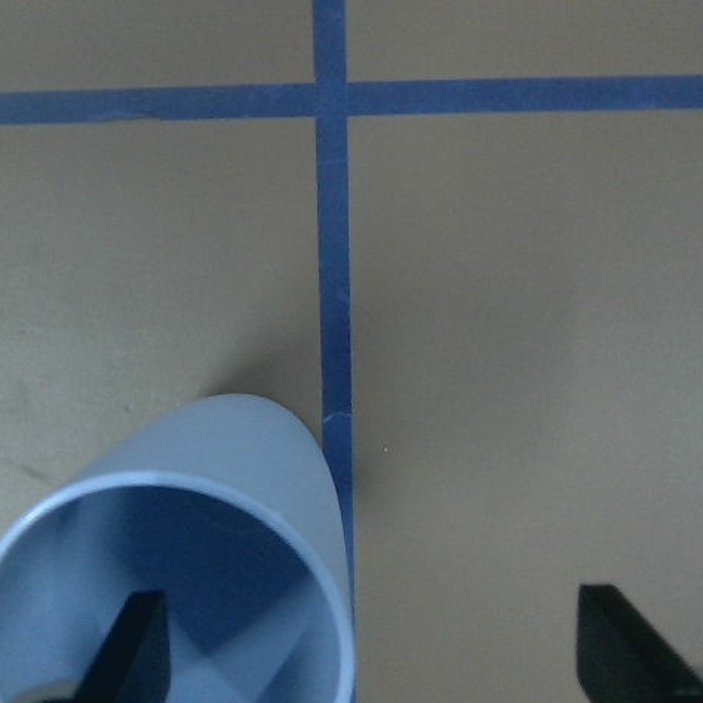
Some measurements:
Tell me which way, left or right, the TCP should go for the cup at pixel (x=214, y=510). It's left for the cup at pixel (x=214, y=510).
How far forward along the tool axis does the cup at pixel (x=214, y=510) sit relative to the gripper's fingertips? Around 0.074 m forward.
